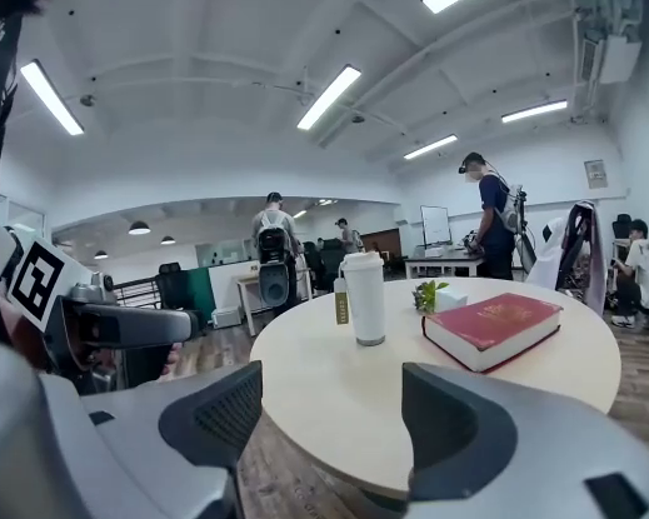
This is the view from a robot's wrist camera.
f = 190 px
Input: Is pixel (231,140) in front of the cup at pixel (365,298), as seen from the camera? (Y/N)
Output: N
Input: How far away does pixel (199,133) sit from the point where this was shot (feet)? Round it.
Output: 9 ft or so.
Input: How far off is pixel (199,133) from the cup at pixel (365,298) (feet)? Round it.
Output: The distance is about 14 ft.
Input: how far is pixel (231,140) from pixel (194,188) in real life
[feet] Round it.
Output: My estimate is 4 ft.
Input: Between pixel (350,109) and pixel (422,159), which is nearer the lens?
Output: Pixel (350,109), it seems.
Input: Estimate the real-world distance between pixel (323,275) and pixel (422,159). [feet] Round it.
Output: 14 ft or so.
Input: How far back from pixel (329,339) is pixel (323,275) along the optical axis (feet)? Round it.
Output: 8 ft.
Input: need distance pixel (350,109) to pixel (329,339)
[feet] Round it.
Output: I get 11 ft.
